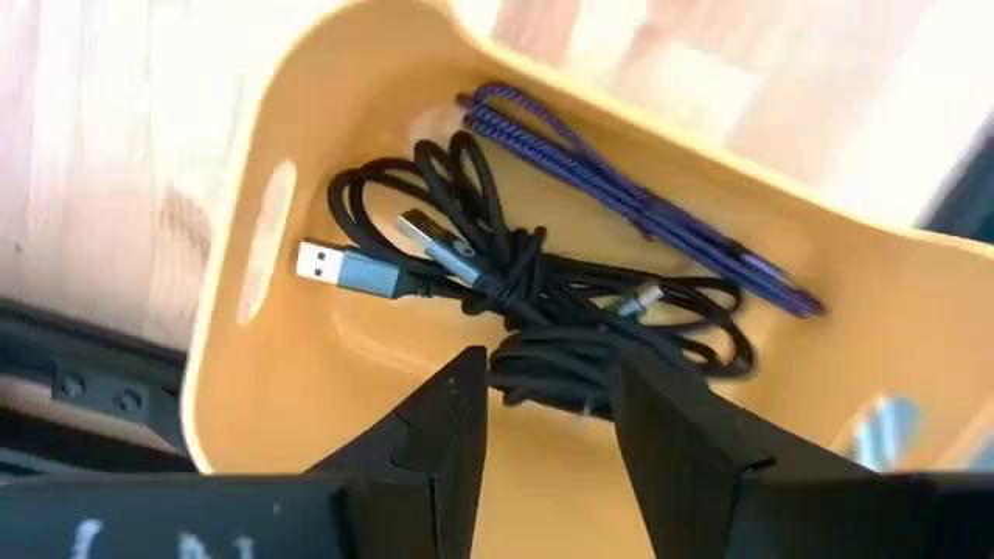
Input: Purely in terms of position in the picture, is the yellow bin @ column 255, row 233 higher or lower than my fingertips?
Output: higher
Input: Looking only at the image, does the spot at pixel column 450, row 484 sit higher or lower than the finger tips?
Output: lower
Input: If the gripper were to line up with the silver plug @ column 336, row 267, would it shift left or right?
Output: left
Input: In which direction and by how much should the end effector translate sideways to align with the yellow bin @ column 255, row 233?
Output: left by 7.1 cm
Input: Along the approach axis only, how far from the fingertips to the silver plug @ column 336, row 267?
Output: 5.0 cm
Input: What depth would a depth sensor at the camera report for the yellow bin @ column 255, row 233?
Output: 12.5 cm
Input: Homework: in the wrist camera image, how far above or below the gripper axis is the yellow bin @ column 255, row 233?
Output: up by 2.5 cm
